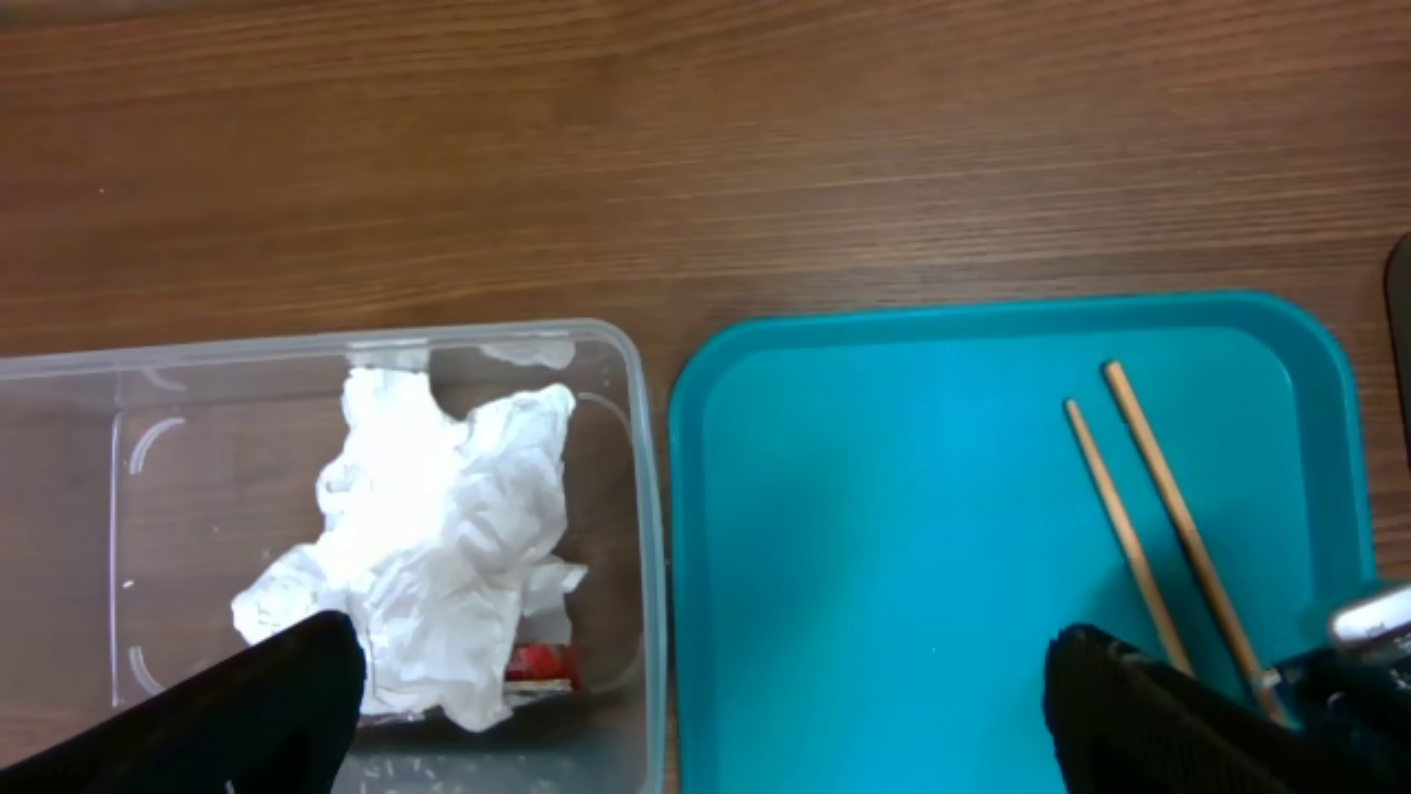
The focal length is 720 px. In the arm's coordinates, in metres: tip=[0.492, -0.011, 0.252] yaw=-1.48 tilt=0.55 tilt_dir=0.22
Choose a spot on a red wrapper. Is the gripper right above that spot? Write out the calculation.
Red wrapper: at (541, 660)
Going straight down, the gripper lands at: (745, 517)
Error right in the image: about -0.088 m
Error up in the image: about -0.060 m
Image right, in the arm's axes = (cos(yaw), sin(yaw)) = (cos(-1.48), sin(-1.48)) = (0.091, -0.996)
Image up, in the arm's axes = (-sin(yaw), cos(yaw)) = (0.996, 0.091)
Move = error right * image right + error up * image up = -0.088 * (0.091, -0.996) + (-0.060) * (0.996, 0.091) = (-0.068, 0.082) m
Target = tip + move = (0.492, -0.011) + (-0.068, 0.082) = (0.424, 0.071) m
Distance to move = sqrt((-0.068)^2 + 0.082^2) = 0.107 m
Lined up (within 0.02 m)? 0.107 >= 0.02, so no
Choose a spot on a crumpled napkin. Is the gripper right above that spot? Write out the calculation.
Crumpled napkin: at (442, 530)
Going straight down, the gripper lands at: (745, 517)
Error right in the image: about -0.136 m
Error up in the image: about -0.006 m
Image right, in the arm's axes = (cos(yaw), sin(yaw)) = (cos(-1.48), sin(-1.48)) = (0.091, -0.996)
Image up, in the arm's axes = (-sin(yaw), cos(yaw)) = (0.996, 0.091)
Move = error right * image right + error up * image up = -0.136 * (0.091, -0.996) + (-0.006) * (0.996, 0.091) = (-0.018, 0.135) m
Target = tip + move = (0.492, -0.011) + (-0.018, 0.135) = (0.474, 0.124) m
Distance to move = sqrt((-0.018)^2 + 0.135^2) = 0.136 m
Lined up (within 0.02 m)? 0.136 >= 0.02, so no
